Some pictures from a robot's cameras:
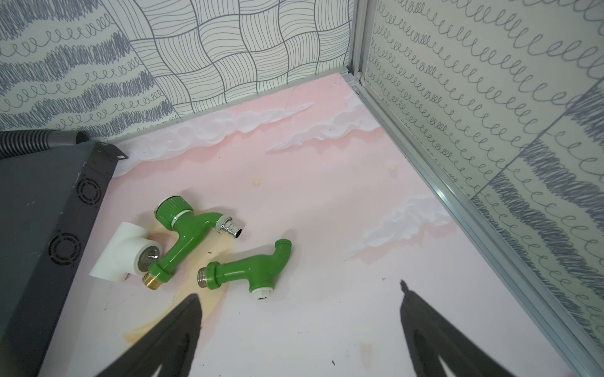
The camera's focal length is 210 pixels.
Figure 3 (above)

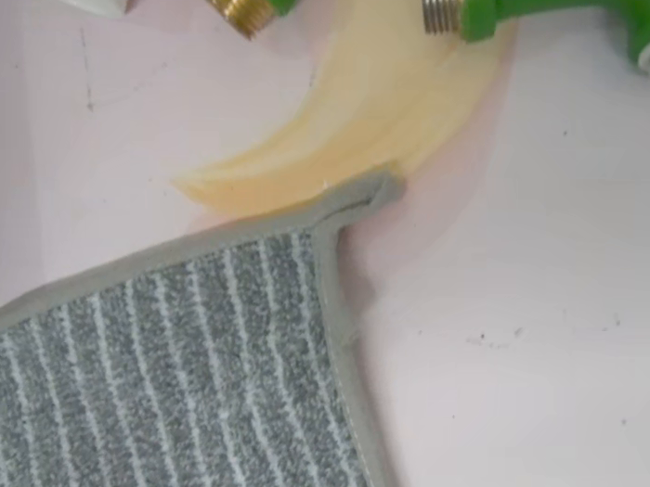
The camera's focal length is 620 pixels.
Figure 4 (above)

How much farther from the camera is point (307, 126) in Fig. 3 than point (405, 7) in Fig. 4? 16.1 cm
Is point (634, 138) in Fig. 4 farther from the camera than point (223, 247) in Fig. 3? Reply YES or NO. NO
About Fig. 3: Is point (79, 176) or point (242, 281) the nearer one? Point (242, 281)
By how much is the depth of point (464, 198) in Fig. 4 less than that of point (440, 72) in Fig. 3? 10.6 cm
